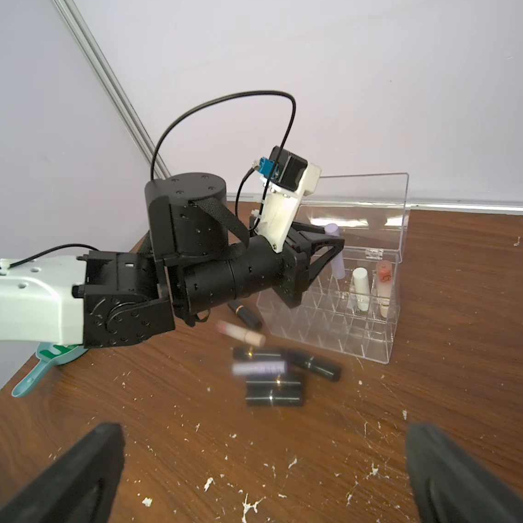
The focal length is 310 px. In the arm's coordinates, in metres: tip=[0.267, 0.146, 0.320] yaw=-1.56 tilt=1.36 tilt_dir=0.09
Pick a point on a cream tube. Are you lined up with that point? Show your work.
Cream tube: pixel (361, 284)
Going straight down, the gripper lands: below the image
Offset right in the image ~ 0.078 m
Offset up in the image ~ 0.262 m
Image right, in the arm's axes = (cos(yaw), sin(yaw)) = (cos(-1.56), sin(-1.56)) = (0.011, -1.000)
Image up, in the arm's axes = (-sin(yaw), cos(yaw)) = (1.000, 0.011)
Move = offset right * image right + offset up * image up = 0.078 * (0.011, -1.000) + 0.262 * (1.000, 0.011) = (0.263, -0.075) m
Goal = tip + move = (0.267, 0.146) + (0.263, -0.075) = (0.530, 0.071) m
Length of the move = sqrt(0.263**2 + (-0.075)**2) = 0.273 m
Lined up (within 0.02 m)? 0.273 >= 0.02, so no
